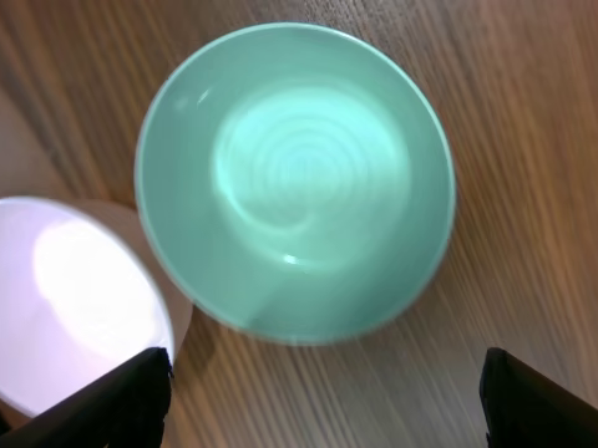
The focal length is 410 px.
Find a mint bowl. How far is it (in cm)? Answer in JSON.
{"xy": [294, 181], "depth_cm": 20.0}
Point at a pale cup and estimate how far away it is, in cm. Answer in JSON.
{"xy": [47, 299], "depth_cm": 23.7}
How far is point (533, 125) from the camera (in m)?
0.179
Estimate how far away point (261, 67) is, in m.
0.181
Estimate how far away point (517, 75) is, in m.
0.174
